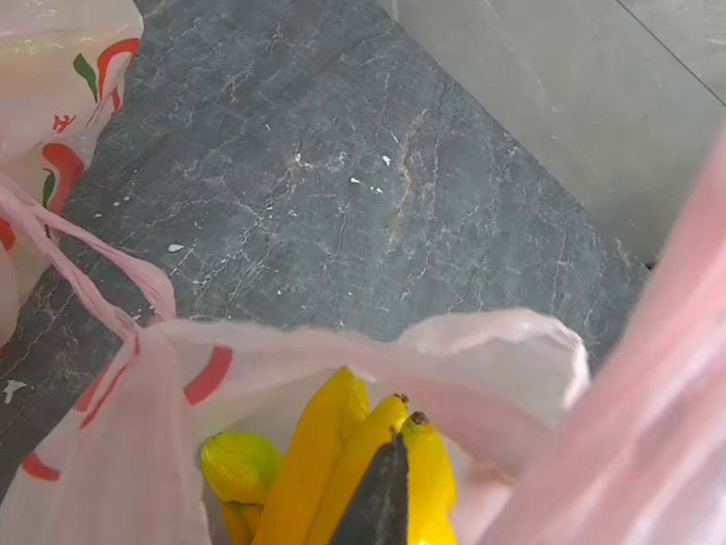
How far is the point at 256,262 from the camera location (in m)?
0.431

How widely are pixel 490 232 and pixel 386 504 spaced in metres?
0.486

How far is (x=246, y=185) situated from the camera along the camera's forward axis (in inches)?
17.97

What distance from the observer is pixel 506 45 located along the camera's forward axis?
2.129ft

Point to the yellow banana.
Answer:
(435, 516)

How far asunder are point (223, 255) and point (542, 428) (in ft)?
1.063

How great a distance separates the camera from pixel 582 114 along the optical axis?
2.098 feet

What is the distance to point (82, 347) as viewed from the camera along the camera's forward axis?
364 millimetres

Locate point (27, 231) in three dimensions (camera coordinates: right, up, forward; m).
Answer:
(-0.140, 0.020, 0.269)

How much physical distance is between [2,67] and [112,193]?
139mm

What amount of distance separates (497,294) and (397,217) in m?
0.114

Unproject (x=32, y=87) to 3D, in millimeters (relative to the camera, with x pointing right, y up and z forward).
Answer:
(-154, 85, 287)

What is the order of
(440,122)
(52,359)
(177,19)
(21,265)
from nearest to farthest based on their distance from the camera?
(21,265) → (52,359) → (177,19) → (440,122)

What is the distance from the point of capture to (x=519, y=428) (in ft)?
0.437

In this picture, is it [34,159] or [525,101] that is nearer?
[34,159]

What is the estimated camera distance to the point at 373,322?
447 mm

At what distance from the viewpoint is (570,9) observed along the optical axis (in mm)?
579

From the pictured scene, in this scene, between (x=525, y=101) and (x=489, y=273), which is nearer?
(x=489, y=273)
